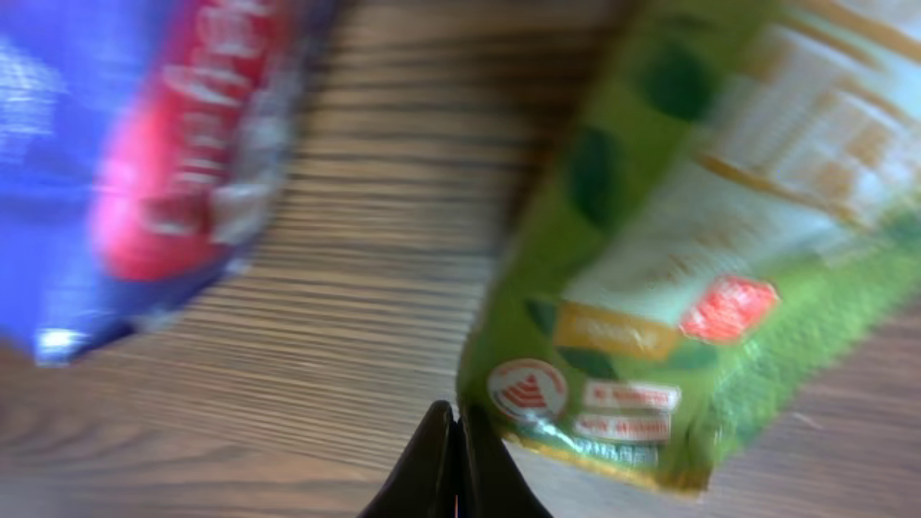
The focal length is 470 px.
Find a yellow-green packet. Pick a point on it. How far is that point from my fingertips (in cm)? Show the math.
Where the fingertips would meet: at (455, 428), depth: about 9.5 cm
Yellow-green packet: at (714, 261), depth: about 9.4 cm
Ahead = object depth - fingertip depth = 9.4 - 9.5 = -0.1 cm
Right of the fingertips: about 5.3 cm
Down from the fingertips: about -3.4 cm
Total distance = sqrt(ahead^2 + right^2 + down^2) = sqrt((-0.1)^2 + 5.3^2 + (-3.4)^2) = 6.3 cm
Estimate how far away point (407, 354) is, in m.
0.144
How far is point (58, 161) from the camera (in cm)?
7.1
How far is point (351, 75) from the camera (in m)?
0.112
